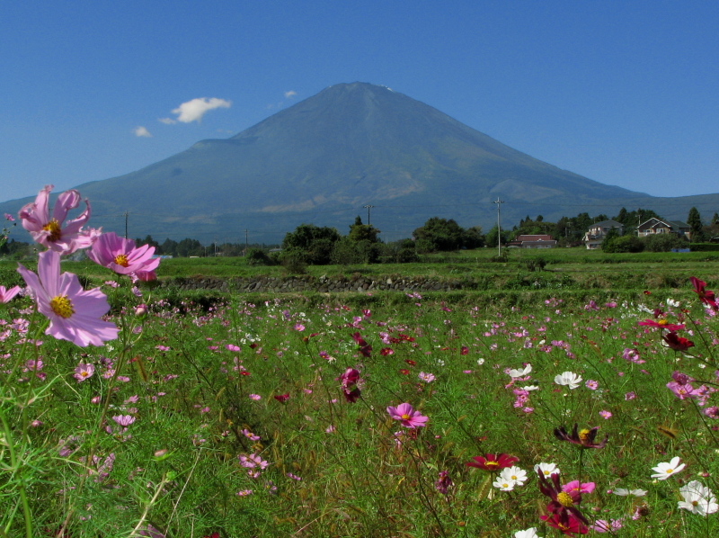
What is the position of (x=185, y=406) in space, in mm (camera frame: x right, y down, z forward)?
(-694, 547, 2197)

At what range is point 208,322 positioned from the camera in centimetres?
532

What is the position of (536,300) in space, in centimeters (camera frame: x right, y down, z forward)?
(345, 61, 1077)

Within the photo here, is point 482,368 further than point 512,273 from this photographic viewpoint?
No

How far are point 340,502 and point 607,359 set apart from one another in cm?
183

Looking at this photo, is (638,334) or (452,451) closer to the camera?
(452,451)

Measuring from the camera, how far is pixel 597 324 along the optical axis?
4527mm

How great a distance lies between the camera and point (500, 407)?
2027 mm

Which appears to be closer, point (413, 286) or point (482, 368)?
point (482, 368)

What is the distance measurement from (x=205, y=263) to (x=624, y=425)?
28.0 meters

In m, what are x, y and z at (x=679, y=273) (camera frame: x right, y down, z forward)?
(8.79, 0.14, 15.10)

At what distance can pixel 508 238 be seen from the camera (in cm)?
6184

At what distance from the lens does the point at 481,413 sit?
6.06 ft

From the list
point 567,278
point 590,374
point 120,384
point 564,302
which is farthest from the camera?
point 567,278

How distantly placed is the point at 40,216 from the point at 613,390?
7.29ft

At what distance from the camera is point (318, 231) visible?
29.7 m

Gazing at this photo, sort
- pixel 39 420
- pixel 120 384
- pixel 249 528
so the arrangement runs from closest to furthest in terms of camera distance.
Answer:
pixel 249 528
pixel 39 420
pixel 120 384

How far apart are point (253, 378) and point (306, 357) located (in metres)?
0.33

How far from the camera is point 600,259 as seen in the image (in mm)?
29141

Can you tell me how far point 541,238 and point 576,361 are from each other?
2561 inches

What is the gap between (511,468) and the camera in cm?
129

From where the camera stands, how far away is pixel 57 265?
59cm

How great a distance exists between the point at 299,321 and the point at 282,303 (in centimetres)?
375
